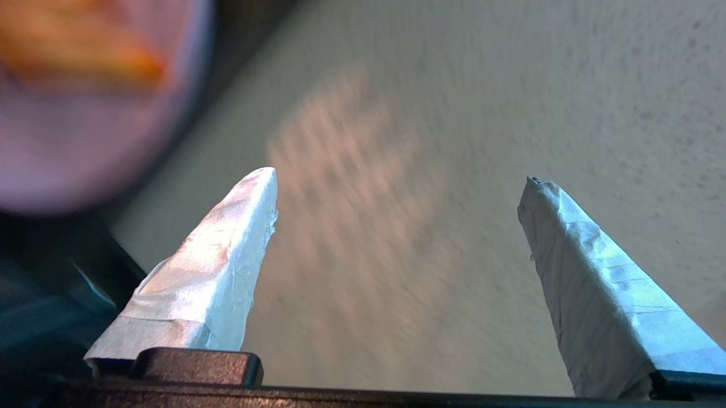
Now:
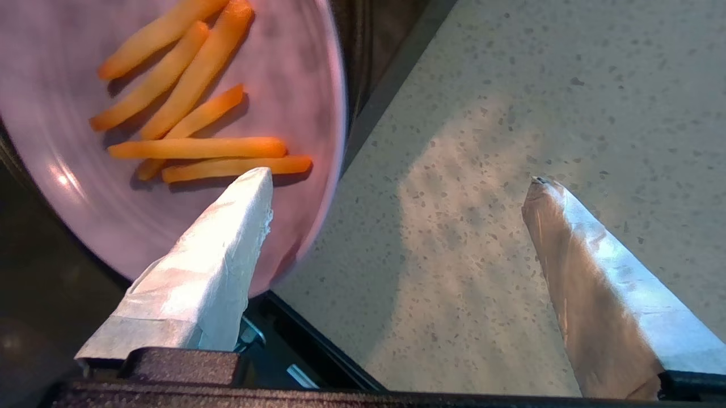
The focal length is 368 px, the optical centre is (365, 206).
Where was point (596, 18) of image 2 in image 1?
[435, 15]
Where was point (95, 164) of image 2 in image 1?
out of view
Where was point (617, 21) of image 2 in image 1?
[449, 20]
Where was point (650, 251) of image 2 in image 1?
[466, 215]
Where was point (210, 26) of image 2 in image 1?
out of view
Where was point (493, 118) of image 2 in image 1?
[354, 84]
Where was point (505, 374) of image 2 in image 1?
[344, 338]
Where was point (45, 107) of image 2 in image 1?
out of view
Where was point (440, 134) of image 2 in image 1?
[310, 94]
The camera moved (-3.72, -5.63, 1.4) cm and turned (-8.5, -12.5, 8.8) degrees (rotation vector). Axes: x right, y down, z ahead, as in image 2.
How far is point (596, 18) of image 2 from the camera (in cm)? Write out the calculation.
Match in image 1: (435, 15)
Lens distortion: small
Corrected for the turn = (435, 15) rotated by (8.5, 12.5, -8.8) degrees = (494, -93)
Shift in y = -93 - 18 = -111 px
Pixels from centre = -93 - 206 = -299 px
Depth = (focal length * move down - pixels from centre * move ahead) / shift = (368 * (-5.63) - (-299) * 1.4) / (-111) = (-2071.84 - (-418.6)) / (-111) = -1653.24 / (-111) = 14.9 cm
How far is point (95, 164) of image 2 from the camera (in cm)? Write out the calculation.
Match in image 1: out of view, so can't triangulate
Estimated depth: about 20.3 cm
